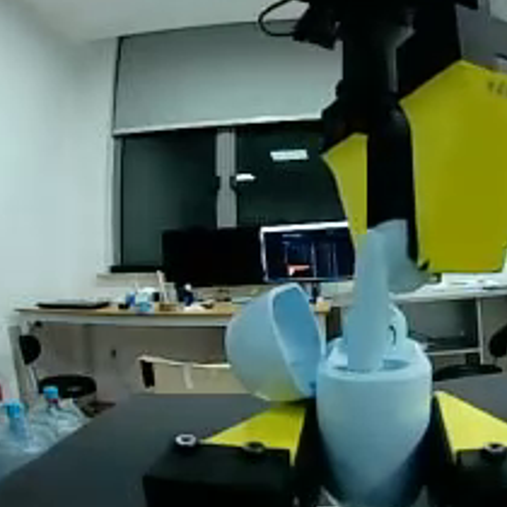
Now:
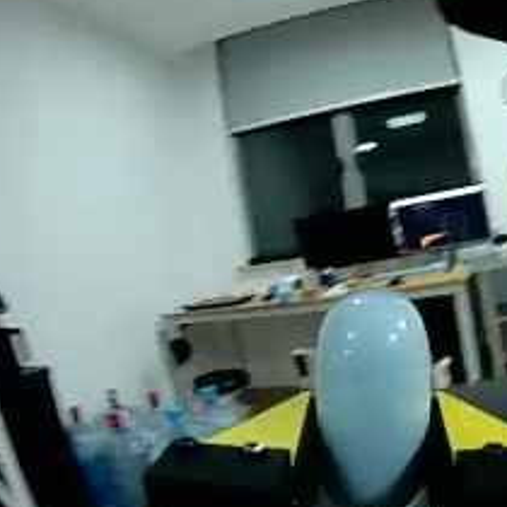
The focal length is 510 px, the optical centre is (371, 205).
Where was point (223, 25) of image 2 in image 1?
[130, 20]
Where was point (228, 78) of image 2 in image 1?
[121, 78]
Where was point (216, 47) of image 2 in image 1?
[117, 43]
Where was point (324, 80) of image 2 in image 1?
[215, 95]
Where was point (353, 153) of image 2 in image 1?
[230, 174]
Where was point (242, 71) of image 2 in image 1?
[137, 73]
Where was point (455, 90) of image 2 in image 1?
hidden
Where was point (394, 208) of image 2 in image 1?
[264, 233]
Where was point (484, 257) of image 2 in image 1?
[347, 293]
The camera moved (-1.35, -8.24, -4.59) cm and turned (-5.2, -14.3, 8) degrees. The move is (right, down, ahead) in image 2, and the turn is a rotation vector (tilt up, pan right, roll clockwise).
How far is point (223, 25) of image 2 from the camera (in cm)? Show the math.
Same point in image 1: (130, 20)
Lens distortion: too large to triangulate
Depth ≈ 305.2 cm
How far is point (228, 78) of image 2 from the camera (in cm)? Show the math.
Same point in image 1: (121, 78)
Lens distortion: too large to triangulate
Depth ≈ 337.3 cm
